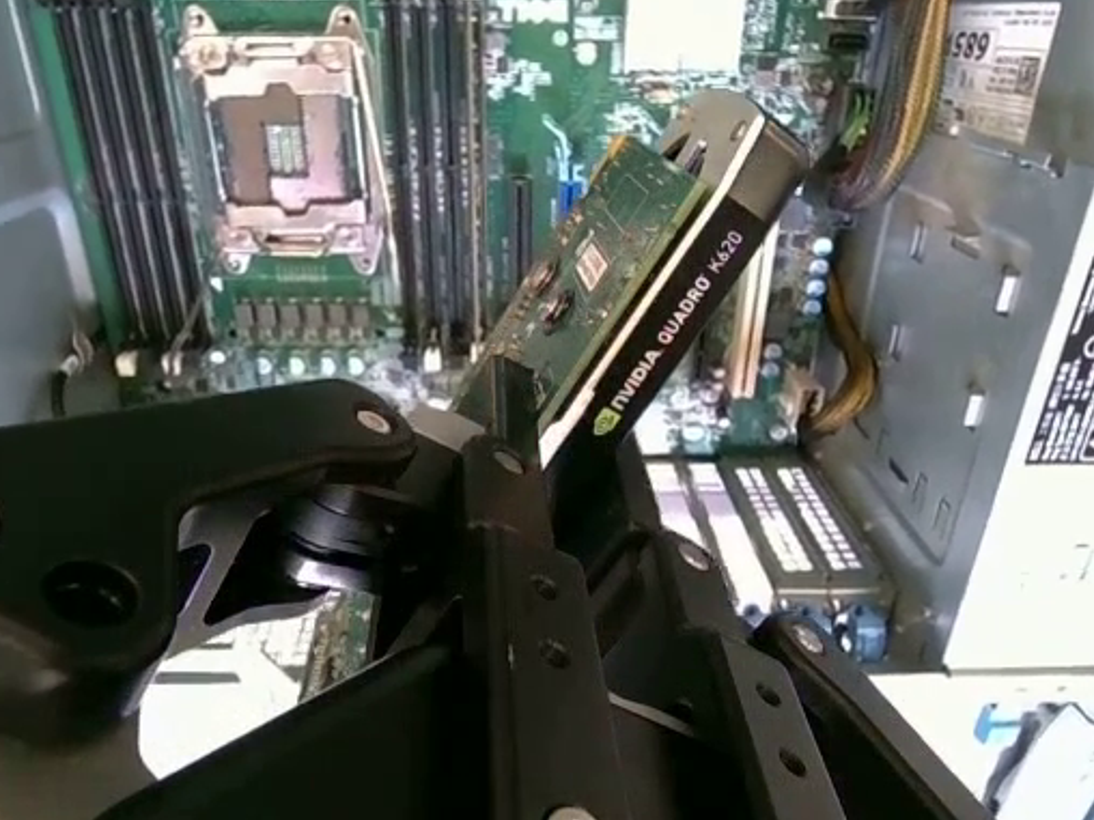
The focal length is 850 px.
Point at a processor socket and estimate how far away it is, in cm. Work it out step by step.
Location: (285, 97)
Edge pixels: (209, 151), (375, 125)
Apparent size = sqrt((375 - 209)**2 + (151 - 125)**2) = 168 px
Actual size ~ 6.8 cm
Distance from the camera = focal length * actual size / apparent size = 850 * 6.8 / 168 = 34.4 cm
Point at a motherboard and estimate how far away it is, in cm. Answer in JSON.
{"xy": [328, 149], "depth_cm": 34.2}
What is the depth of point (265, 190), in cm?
35.0
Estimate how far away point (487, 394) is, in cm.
14.3
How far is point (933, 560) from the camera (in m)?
0.300
